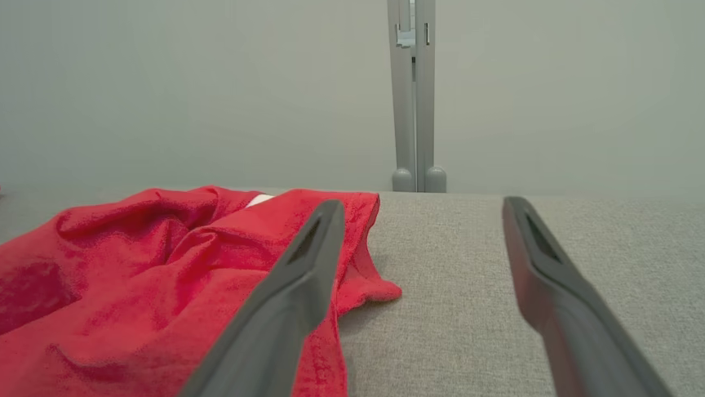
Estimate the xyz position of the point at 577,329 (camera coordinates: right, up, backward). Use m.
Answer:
(0.040, -0.023, -0.067)

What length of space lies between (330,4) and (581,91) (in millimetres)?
380

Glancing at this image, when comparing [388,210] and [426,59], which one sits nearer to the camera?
[388,210]

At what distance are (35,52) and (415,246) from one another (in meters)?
0.758

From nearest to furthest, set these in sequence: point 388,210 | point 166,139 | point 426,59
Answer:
point 388,210 < point 426,59 < point 166,139

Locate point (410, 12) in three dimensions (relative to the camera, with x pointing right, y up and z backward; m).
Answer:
(0.080, 0.260, -0.542)

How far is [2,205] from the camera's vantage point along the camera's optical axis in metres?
0.479

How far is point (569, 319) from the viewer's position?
6.9cm

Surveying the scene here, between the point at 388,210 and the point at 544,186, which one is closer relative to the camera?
the point at 388,210

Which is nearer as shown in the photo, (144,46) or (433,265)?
(433,265)

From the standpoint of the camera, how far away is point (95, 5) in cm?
65.2

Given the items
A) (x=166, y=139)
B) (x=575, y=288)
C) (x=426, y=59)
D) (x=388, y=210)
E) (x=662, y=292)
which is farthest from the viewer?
(x=166, y=139)

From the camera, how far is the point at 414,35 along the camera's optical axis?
22.08 inches

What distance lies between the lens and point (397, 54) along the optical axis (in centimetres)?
58.3

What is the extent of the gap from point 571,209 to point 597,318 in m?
0.346

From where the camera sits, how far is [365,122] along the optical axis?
650 mm

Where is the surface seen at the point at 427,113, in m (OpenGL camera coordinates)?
(0.118, 0.133, -0.617)

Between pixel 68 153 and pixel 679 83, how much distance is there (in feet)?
3.424

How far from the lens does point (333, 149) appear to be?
691 mm

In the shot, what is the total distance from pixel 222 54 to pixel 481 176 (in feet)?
1.497

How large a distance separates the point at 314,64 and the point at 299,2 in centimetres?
9.0

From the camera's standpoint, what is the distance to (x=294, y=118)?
679mm

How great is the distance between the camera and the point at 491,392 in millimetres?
217
